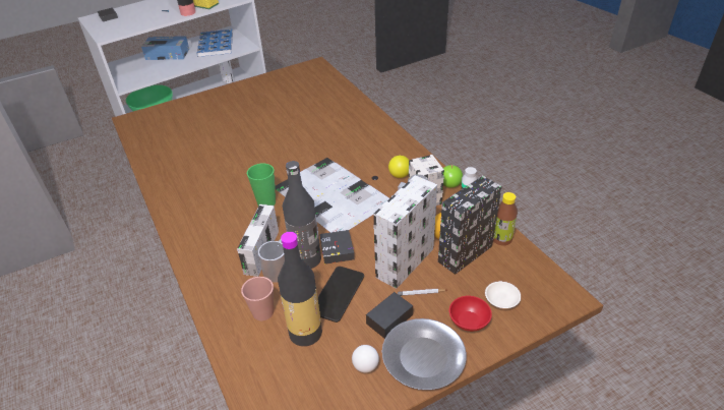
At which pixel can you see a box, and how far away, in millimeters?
(388, 314), 1262 millimeters

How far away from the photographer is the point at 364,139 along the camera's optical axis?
1845 millimetres

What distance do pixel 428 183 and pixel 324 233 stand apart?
0.321 meters

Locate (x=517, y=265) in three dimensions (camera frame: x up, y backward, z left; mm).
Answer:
(-148, -1409, -382)

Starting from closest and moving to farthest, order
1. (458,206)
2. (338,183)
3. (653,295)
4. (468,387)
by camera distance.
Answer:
1. (458,206)
2. (338,183)
3. (468,387)
4. (653,295)

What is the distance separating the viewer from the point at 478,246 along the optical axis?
55.22 inches

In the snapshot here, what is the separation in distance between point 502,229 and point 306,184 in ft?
1.931

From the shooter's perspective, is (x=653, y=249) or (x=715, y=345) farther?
(x=653, y=249)

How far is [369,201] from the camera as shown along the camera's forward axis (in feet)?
5.284

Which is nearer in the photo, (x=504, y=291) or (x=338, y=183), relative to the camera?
(x=504, y=291)

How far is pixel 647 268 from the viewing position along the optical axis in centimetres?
253.5

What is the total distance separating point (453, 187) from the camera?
1630mm

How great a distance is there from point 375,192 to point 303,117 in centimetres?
48.3

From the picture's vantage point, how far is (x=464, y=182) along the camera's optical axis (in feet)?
5.135

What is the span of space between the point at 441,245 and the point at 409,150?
0.498 metres

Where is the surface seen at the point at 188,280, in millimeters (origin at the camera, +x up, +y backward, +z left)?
(-189, -1411, 436)

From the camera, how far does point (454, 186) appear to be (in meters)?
1.621

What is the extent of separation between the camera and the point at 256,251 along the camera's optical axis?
1381mm

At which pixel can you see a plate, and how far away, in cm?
(424,354), 121.8 cm

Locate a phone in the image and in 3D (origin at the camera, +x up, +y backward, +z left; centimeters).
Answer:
[339,293], at (-21.1, -135.0, 5.5)
